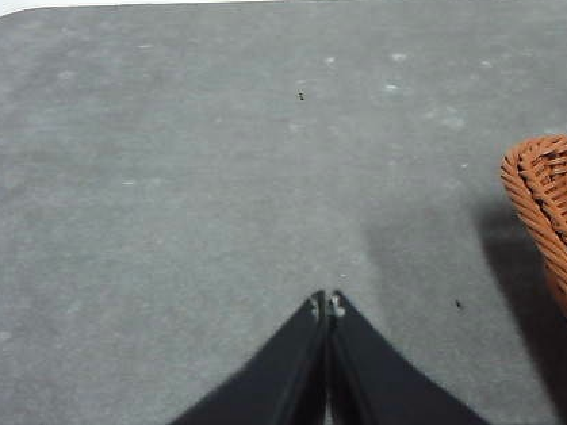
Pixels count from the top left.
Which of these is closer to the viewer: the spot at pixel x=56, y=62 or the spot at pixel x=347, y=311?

the spot at pixel x=347, y=311

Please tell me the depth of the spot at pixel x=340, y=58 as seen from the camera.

Maybe 0.575 m.

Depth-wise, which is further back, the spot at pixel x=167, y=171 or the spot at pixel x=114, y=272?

The spot at pixel x=167, y=171 sits farther back.

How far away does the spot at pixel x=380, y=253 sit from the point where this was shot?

Depth: 0.334 m.

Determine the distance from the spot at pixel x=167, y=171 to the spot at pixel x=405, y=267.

Around 0.180 m.

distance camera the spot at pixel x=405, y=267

The depth is 0.324 m.

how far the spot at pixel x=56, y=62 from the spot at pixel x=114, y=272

About 0.330 m apart.

